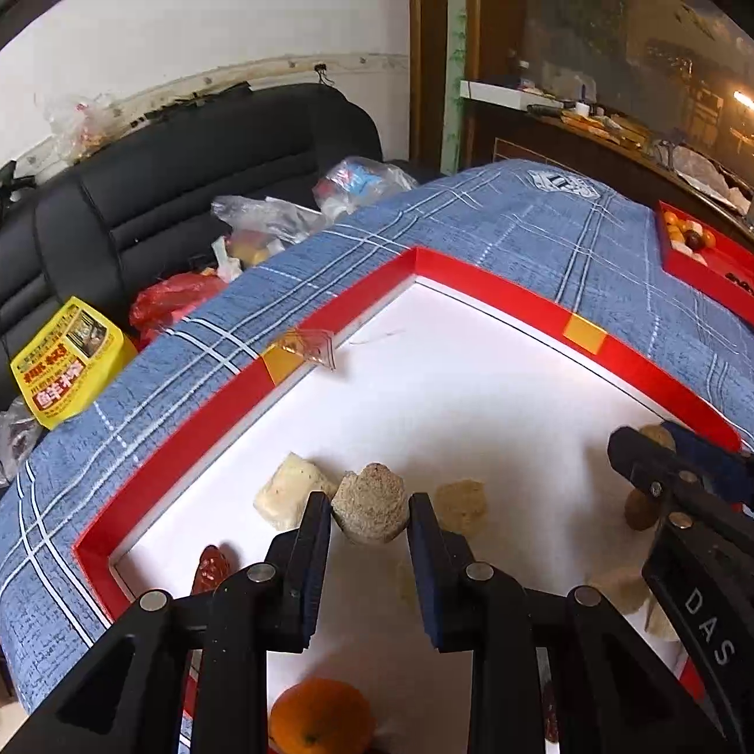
the pale cream block at (290, 489) vs the big red tray at (243, 402) nearer - the pale cream block
range the dark red fruit at (211, 569) to the orange at (322, 719) - 7cm
shallower of the dark red fruit at (211, 569) and the orange at (322, 719) - the orange
